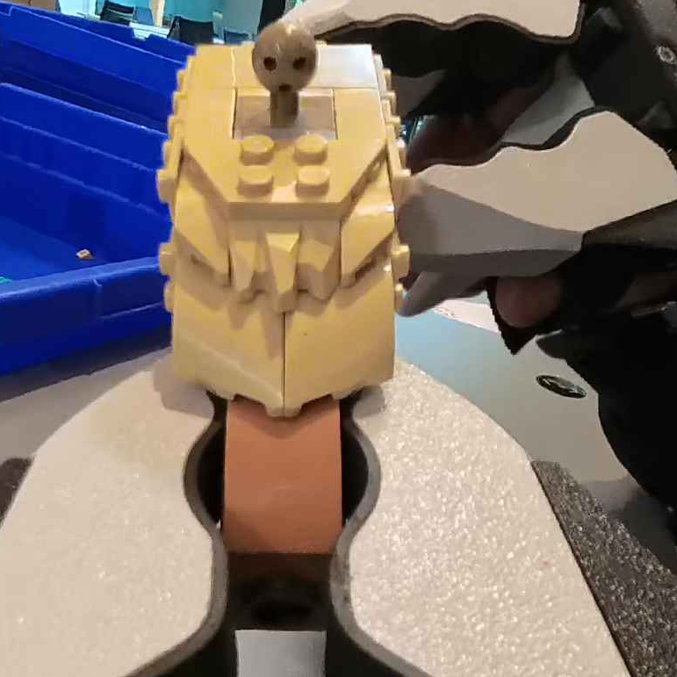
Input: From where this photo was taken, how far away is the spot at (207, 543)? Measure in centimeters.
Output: About 7.8 cm.
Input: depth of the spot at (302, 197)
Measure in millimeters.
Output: About 101 mm.
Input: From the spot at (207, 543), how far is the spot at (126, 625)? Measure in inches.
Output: About 0.5 in.
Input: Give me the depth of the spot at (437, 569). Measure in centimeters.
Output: About 7.7 cm.
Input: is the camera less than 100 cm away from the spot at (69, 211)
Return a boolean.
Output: True
